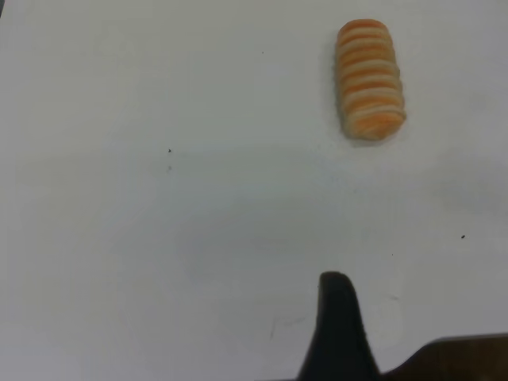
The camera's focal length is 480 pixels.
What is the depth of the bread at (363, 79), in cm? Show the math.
True size ≈ 6.2 cm
Edges: (337, 85), (398, 73)
Apparent size = √((398 - 337)² + (85 - 73)²) = 62 px
Depth = focal length · true size / apparent size = 480 · 6.2 / 62 = 48.0 cm
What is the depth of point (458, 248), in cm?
44.3
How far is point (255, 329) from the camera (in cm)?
41.5
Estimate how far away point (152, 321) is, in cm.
42.0
